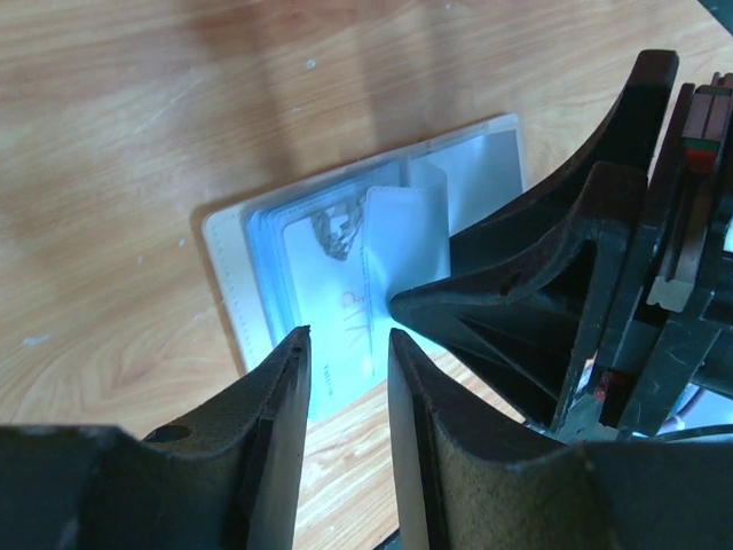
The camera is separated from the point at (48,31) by 12.7 centimetres.
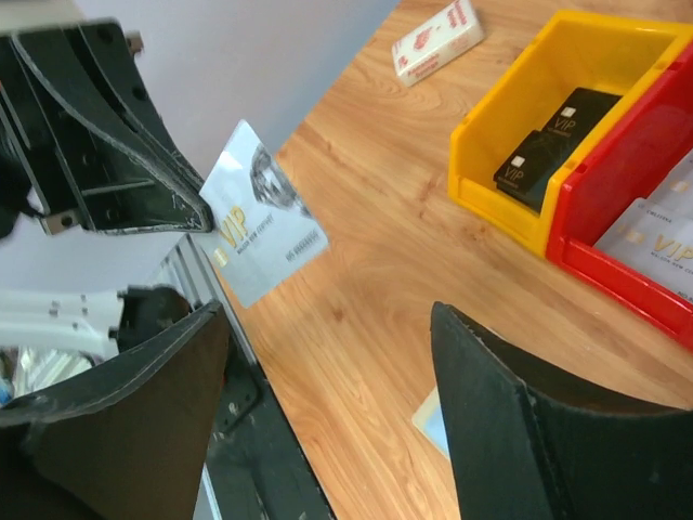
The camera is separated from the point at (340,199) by 60.3 centimetres.
